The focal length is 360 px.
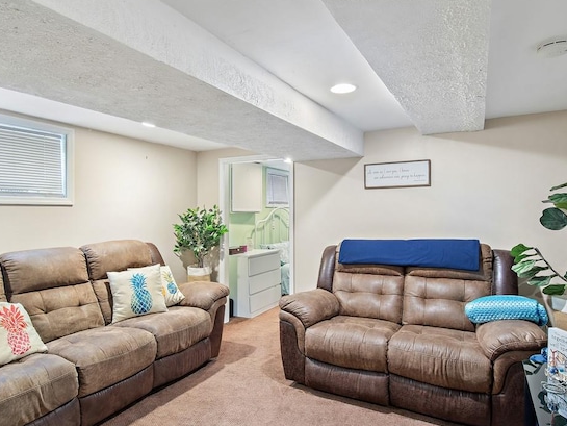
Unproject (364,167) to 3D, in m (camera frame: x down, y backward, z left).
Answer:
(-0.48, -3.79, -0.84)

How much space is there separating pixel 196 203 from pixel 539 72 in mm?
3966

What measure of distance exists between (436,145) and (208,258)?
9.83 feet

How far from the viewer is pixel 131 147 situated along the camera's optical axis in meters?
4.06

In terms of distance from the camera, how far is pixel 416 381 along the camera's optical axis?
7.81ft

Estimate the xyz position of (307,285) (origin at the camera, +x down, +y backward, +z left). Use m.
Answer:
(0.81, -4.07, -0.27)

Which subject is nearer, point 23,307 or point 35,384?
point 35,384

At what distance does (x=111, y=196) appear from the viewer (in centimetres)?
381

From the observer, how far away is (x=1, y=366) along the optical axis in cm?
212

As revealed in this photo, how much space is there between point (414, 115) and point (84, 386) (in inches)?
112

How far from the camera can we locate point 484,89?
2.07m

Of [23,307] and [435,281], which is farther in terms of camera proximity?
[435,281]

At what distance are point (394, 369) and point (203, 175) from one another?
3.49 metres

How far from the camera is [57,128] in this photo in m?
3.33

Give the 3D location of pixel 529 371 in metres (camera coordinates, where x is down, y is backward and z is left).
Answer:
(0.81, -1.87, -1.26)

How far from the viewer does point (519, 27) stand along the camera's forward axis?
1.63m

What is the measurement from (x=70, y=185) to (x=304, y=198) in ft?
7.66

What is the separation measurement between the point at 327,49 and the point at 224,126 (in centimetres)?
94

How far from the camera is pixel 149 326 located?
2811mm

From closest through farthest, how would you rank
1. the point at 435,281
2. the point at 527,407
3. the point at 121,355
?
the point at 527,407 → the point at 121,355 → the point at 435,281

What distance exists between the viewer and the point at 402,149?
3603 mm

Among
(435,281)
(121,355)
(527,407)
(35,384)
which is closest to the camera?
(527,407)

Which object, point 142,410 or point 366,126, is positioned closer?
point 142,410
